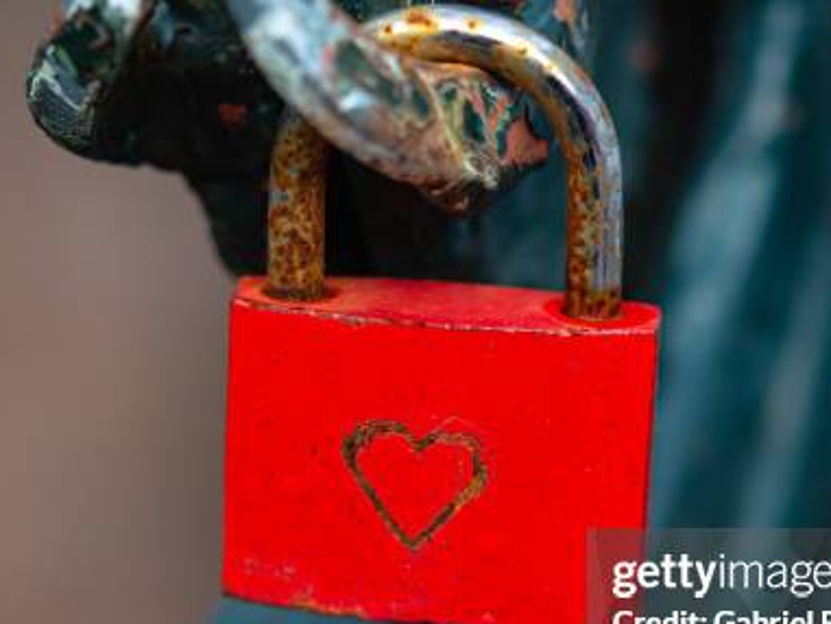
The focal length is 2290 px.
the padlock body camera depth: 20.9 centimeters.
